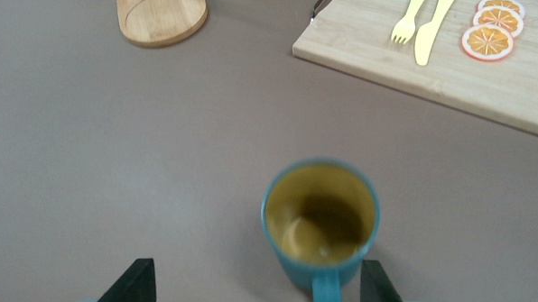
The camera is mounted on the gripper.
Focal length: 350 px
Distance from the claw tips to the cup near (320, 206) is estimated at 167 millimeters.
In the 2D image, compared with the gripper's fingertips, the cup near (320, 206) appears higher.
